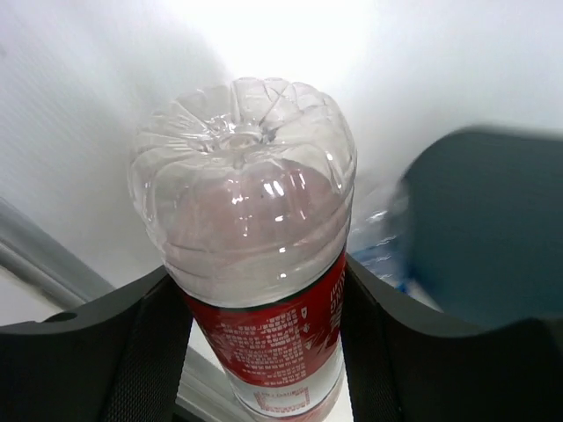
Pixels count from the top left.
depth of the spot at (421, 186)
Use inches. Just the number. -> 10.8
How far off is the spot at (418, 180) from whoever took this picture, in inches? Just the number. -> 11.2
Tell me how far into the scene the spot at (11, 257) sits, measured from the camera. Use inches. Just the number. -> 9.9
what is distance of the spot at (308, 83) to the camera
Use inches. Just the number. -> 10.2
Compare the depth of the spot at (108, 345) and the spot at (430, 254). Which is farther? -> spot at (430, 254)
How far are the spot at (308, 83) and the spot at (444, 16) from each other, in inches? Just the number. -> 4.7
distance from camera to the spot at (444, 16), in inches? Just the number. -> 10.4
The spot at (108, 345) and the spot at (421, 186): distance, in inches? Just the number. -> 10.1
